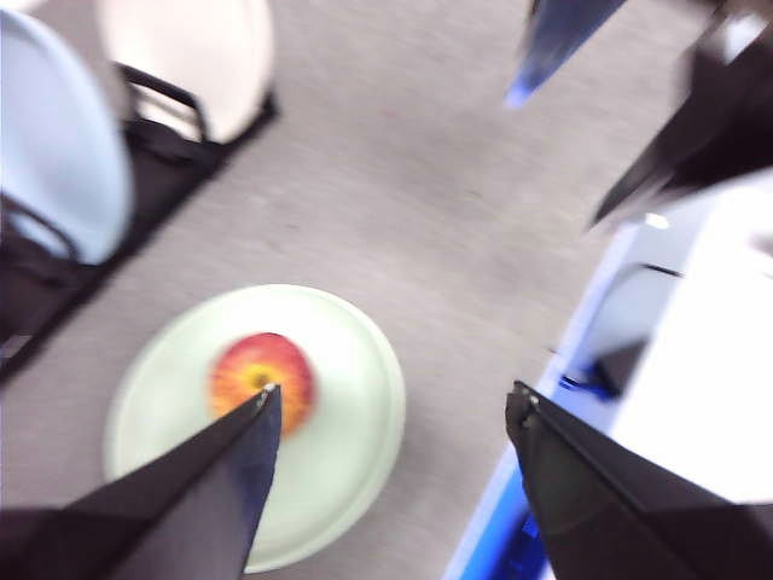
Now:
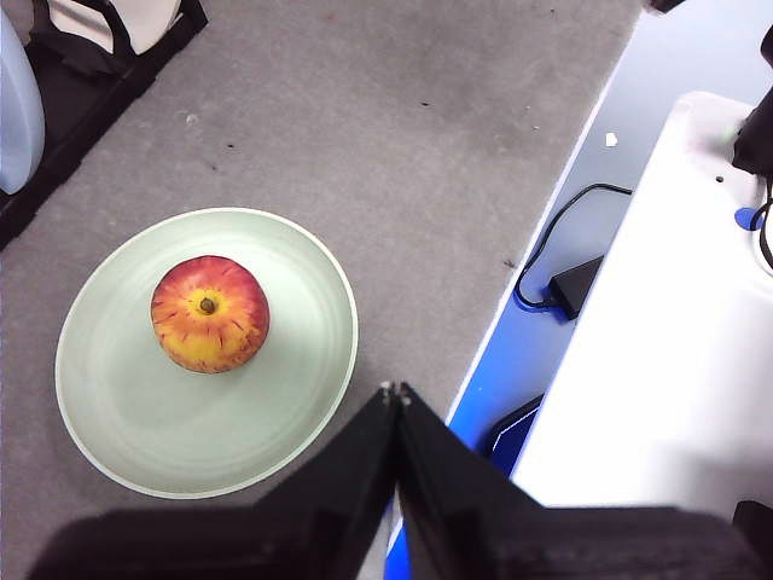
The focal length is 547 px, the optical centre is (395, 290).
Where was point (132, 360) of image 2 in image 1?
[186, 427]
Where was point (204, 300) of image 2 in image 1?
[259, 376]
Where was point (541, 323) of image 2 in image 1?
[586, 405]
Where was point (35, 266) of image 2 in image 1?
[106, 331]
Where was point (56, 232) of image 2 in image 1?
[128, 301]
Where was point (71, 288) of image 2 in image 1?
[137, 354]
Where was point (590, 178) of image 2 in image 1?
[637, 259]
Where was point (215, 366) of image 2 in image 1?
hidden
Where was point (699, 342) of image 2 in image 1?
[753, 444]
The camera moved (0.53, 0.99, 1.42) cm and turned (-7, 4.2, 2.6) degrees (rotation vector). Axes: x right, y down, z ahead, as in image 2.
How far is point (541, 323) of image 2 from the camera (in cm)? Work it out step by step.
Match in image 1: (586, 405)
Lens distortion: small
Corrected for the turn = (586, 405) rotated by (7, -4.2, -2.6) degrees = (543, 327)
Parallax in y = 327 - 323 = 4 px, too small to triangulate
Estimated depth ~ 112.8 cm
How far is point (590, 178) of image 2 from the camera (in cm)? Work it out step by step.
Match in image 1: (637, 259)
Lens distortion: small
Corrected for the turn = (637, 259) rotated by (7, -4.2, -2.6) degrees = (591, 183)
Parallax in y = 183 - 178 = 5 px, too small to triangulate
Estimated depth ~ 121.5 cm
